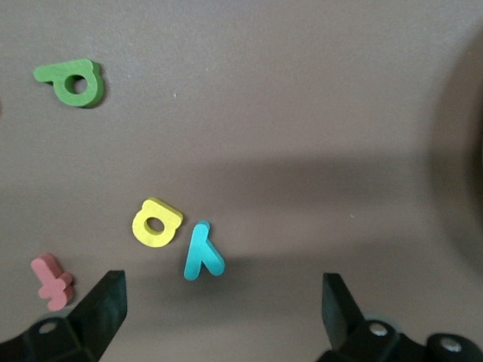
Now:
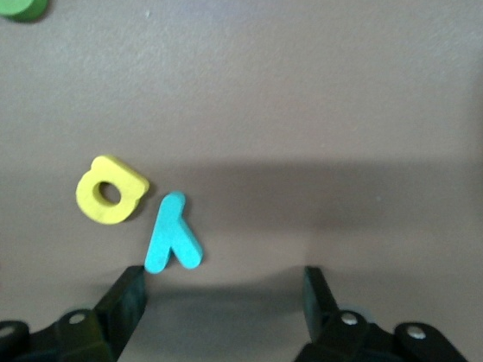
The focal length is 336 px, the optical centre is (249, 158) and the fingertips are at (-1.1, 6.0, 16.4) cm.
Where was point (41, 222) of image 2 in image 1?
[107, 248]
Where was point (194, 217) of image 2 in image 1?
[217, 238]
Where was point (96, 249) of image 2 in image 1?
[148, 265]
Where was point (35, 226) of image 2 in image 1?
[103, 251]
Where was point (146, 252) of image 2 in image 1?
[184, 266]
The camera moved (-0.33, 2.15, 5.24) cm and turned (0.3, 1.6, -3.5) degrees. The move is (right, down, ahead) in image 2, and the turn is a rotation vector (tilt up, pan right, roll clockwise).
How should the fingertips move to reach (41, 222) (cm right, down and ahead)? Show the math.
In image 1: (107, 248)
Lens distortion: small
Corrected for the turn = (107, 248) rotated by (-0.3, -1.6, 3.5) degrees = (90, 242)
Disparity in x = 90 - 41 = 49 px
Pixels from centre = 90 - 249 = -159 px
Depth = (focal length × move right - pixels from centre × move ahead) / disparity = (336 × (-0.33) - (-159) × 5.24) / 49 = (-110.88 - (-833.16)) / 49 = 722.28 / 49 = 14.7 cm
Right of the camera = (x - centre x) × depth / focal length = (41 - 249) × 14.7 / 336 = -9.1 cm
Down from the camera = (y - centre y) × depth / focal length = (222 - 158) × 14.7 / 336 = 2.8 cm
Offset = (right, down, depth) - fingertips = (-9.1, 2.8, 14.7) - (-1.1, 6.0, 16.4) = (-8.0, -3.2, -1.7) cm
Is that point where the fingertips would close? no
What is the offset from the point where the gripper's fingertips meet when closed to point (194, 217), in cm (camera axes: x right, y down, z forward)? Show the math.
In image 1: (217, 238)
Lens distortion: small
Corrected for the turn = (217, 238) rotated by (-0.3, -1.6, 3.5) degrees = (203, 238)
Disparity in y = 238 - 217 = 21 px
Pixels from centre = 238 - 158 = 80 px
Depth = (focal length × move down - pixels from centre × move ahead) / disparity = (336 × 2.15 - 80 × 5.24) / 21 = (722.4 - 419.2) / 21 = 303.2 / 21 = 14.4 cm
Right of the camera = (x - centre x) × depth / focal length = (194 - 249) × 14.4 / 336 = -2.4 cm
Down from the camera = (y - centre y) × depth / focal length = (217 - 158) × 14.4 / 336 = 2.5 cm
Offset = (right, down, depth) - fingertips = (-2.4, 2.5, 14.4) - (-1.1, 6.0, 16.4) = (-1.3, -3.5, -2.0) cm
Is that point where the fingertips would close? no
